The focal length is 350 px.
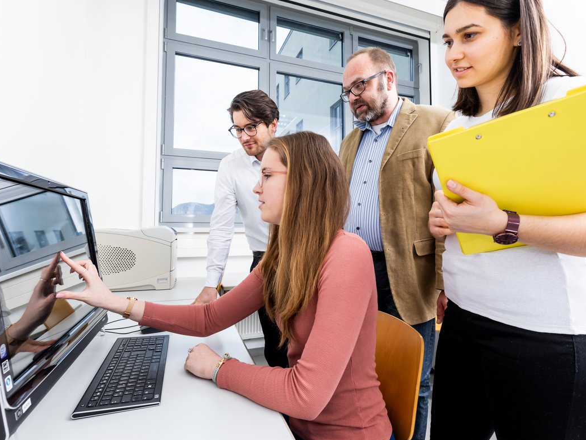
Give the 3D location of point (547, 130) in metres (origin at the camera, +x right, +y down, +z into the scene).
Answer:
(0.42, -0.15, 0.55)

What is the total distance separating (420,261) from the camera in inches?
51.5

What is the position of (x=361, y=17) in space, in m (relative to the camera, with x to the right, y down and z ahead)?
(0.62, -1.84, 3.11)

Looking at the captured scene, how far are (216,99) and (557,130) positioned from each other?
2692 millimetres

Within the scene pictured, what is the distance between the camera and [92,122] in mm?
2386

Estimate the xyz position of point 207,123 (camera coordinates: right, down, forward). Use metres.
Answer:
(-0.68, -0.77, 2.83)

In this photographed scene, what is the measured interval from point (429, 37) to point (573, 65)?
1.56 m

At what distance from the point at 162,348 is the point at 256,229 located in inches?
36.1

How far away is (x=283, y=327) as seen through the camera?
83cm

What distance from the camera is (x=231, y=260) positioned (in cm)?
274

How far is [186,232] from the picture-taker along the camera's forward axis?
2.58m

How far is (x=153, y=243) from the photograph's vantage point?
1.85 m

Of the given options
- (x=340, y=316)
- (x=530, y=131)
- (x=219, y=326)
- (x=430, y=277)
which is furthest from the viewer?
(x=430, y=277)

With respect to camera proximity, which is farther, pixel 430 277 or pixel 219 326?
pixel 430 277

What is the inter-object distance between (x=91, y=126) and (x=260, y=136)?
1370 mm

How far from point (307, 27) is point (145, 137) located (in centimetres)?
183

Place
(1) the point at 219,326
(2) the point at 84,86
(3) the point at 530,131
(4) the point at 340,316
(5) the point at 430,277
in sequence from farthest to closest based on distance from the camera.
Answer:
(2) the point at 84,86 > (5) the point at 430,277 > (1) the point at 219,326 > (4) the point at 340,316 > (3) the point at 530,131

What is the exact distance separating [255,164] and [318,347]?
128cm

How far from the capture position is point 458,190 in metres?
0.67

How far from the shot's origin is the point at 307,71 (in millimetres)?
3065

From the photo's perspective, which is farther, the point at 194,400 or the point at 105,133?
the point at 105,133

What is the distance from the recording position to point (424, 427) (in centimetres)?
139

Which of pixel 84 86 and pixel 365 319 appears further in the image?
pixel 84 86
